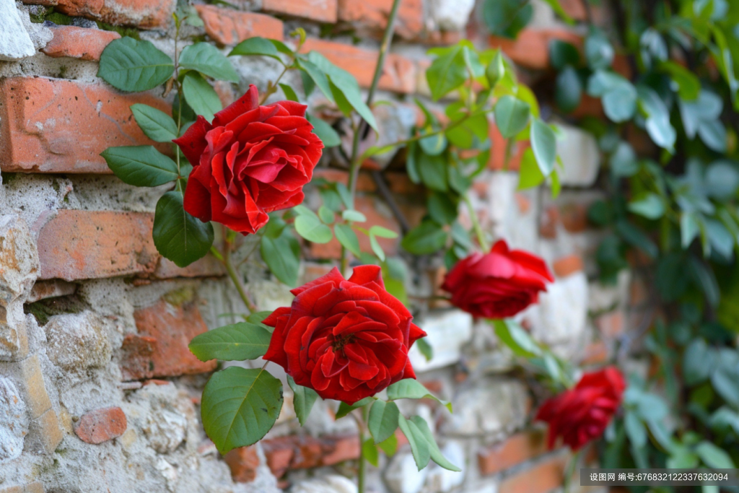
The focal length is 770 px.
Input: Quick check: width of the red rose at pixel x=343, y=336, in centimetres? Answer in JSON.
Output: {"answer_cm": 8.5}
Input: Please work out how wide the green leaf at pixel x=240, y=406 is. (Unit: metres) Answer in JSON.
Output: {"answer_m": 0.045}
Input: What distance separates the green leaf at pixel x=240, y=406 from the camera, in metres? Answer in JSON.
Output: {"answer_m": 0.451}
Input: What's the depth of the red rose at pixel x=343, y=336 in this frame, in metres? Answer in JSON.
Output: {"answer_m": 0.433}
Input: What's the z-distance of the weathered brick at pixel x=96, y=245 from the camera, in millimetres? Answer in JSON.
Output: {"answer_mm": 488}
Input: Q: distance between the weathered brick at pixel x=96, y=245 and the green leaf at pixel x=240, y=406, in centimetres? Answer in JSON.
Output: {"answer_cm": 14.1}
